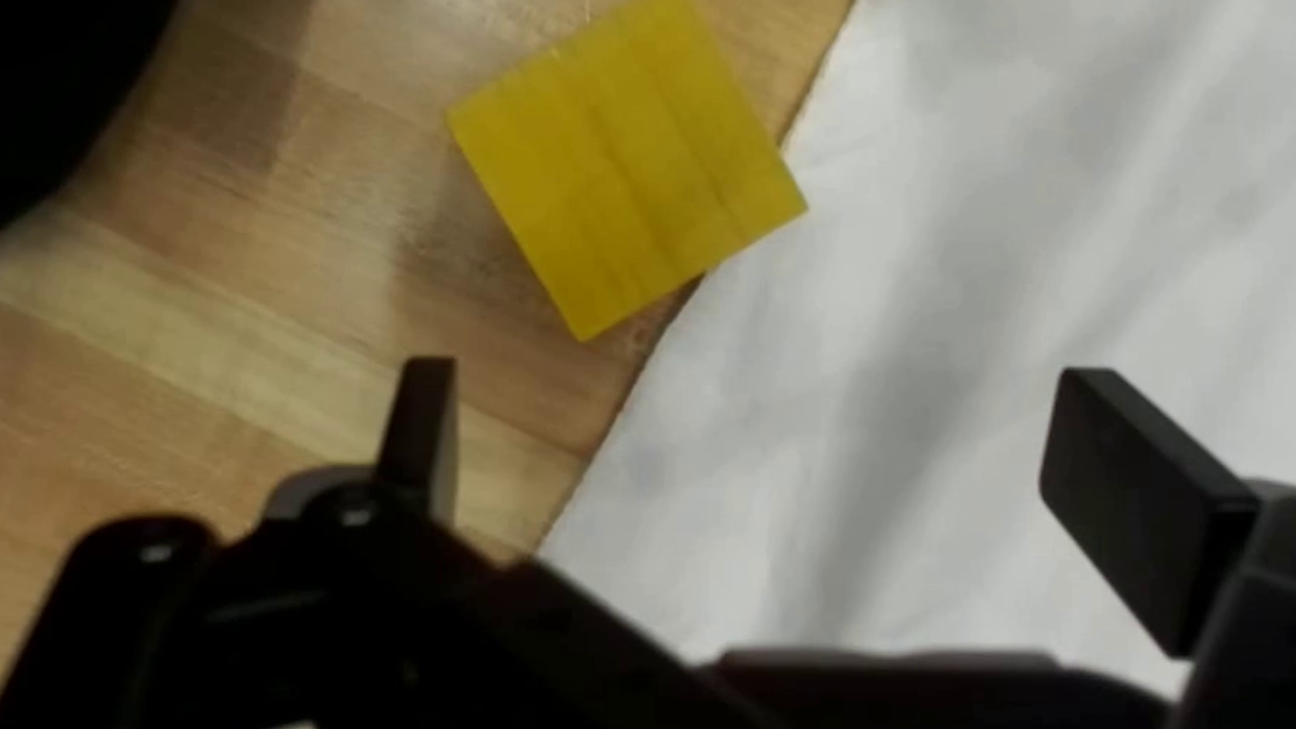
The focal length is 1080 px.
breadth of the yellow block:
5 centimeters
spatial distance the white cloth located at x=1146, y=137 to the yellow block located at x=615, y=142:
13 centimeters
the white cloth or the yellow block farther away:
The white cloth
